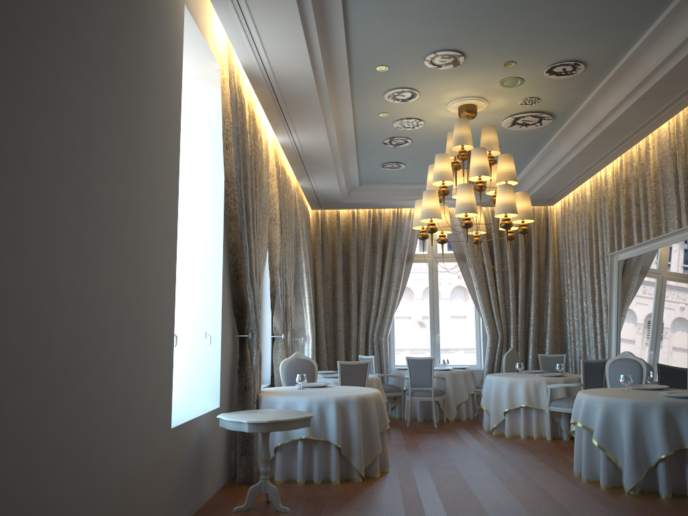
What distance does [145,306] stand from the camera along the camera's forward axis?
385 centimetres

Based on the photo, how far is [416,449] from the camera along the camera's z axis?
24.9 ft

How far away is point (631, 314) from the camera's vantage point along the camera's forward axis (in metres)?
8.13

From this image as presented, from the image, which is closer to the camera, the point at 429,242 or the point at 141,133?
the point at 141,133

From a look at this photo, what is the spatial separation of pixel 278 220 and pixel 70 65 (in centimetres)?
528

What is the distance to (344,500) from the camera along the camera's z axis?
17.1 ft

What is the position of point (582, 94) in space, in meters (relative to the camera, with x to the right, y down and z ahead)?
(2.89, -1.98, 7.23)

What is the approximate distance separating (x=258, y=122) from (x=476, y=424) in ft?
19.5

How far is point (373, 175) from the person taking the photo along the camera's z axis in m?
10.7

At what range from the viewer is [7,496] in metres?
2.38

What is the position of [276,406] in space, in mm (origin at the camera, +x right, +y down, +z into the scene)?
(-680, 1493, 6003)

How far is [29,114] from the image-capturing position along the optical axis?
101 inches

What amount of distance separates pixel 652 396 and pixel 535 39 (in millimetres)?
3634

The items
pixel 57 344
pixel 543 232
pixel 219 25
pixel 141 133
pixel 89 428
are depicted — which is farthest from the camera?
pixel 543 232

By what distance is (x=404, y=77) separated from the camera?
672 centimetres

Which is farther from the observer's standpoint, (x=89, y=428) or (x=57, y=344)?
(x=89, y=428)

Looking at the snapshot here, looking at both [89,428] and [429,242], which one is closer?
[89,428]

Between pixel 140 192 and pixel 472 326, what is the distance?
1604 centimetres

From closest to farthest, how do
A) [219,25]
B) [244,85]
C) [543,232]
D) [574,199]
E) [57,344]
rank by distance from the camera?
[57,344] < [219,25] < [244,85] < [574,199] < [543,232]

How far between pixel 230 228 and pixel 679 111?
544cm

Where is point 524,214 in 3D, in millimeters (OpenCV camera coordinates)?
(2122, -510, 7008)

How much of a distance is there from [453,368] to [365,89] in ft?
19.1

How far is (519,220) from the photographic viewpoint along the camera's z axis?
724 cm
